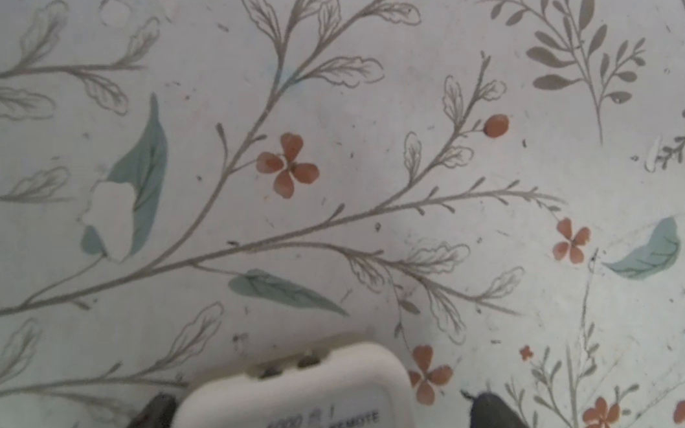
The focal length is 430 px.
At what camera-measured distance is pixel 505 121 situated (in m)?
0.12

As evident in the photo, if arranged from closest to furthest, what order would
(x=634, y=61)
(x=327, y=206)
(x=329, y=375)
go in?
(x=329, y=375)
(x=327, y=206)
(x=634, y=61)

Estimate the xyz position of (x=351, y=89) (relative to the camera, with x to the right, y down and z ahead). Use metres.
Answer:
(0.002, -0.030, 0.107)

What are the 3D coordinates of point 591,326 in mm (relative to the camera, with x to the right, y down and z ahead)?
(71, 30, 132)

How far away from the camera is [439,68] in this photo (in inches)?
4.44

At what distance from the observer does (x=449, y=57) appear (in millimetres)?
113

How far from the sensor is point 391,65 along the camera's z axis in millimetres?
109

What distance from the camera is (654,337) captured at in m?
0.14

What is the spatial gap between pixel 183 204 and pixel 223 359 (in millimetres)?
35

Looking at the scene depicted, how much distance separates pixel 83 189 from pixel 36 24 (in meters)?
0.04

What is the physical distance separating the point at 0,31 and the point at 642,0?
169mm

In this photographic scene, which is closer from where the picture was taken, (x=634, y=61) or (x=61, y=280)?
(x=61, y=280)

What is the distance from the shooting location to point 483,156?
0.12m

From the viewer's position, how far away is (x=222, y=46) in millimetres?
98

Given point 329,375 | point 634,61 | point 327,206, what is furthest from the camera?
point 634,61

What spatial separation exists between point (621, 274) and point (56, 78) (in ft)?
0.51

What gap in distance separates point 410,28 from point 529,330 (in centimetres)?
8.4

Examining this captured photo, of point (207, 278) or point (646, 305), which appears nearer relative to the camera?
point (207, 278)

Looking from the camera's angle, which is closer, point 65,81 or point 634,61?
point 65,81

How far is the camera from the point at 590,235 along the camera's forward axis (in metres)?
0.13

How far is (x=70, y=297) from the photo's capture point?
95mm

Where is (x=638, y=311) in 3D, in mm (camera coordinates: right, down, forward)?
(87, 26, 136)

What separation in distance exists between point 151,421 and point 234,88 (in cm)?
6.7
